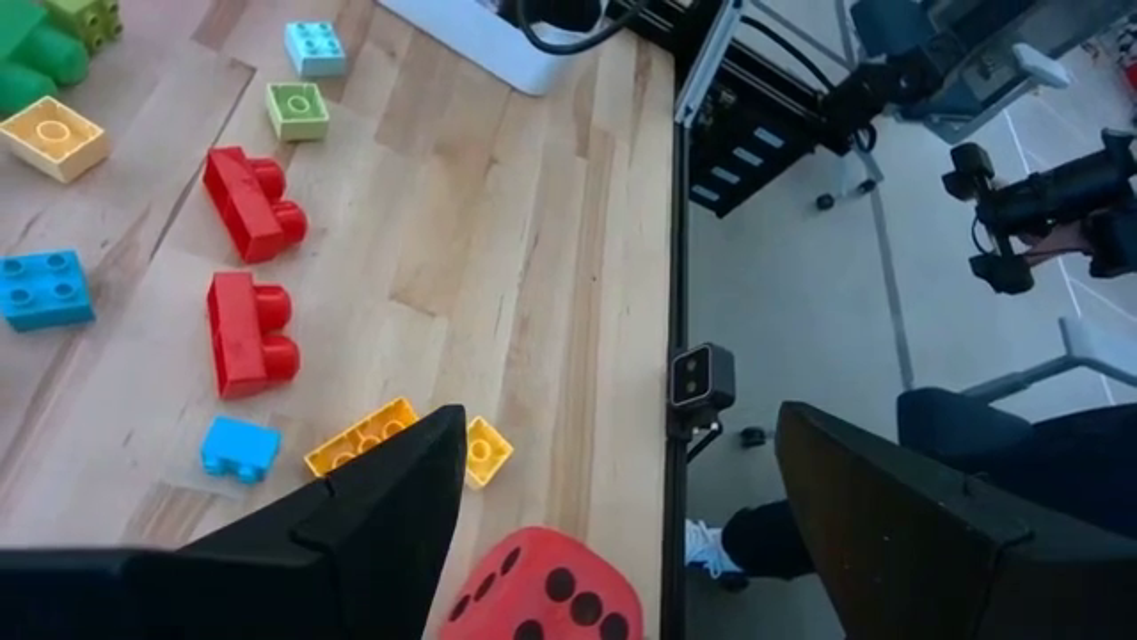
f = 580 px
**Question:** If this photo were printed as a transparency, would the red block at (267, 223) appear on the right or left when viewed face-up? Format: JSON
**Answer:** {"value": "left"}

**Question:** To centre the red block at (267, 223) in the photo, should the camera be panned right or left? Format: JSON
**Answer:** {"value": "left"}

**Question:** Which half, bottom or top, does the yellow block at (57, 139) occupy after the frame is given a three-quarter turn anticlockwise? Format: JSON
**Answer:** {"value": "top"}

**Question:** If the items were numbered upward starting from the bottom of the picture, which of the blue block at (45, 299) or the yellow block at (57, 139) gets the larger number? Format: JSON
**Answer:** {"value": "the yellow block"}

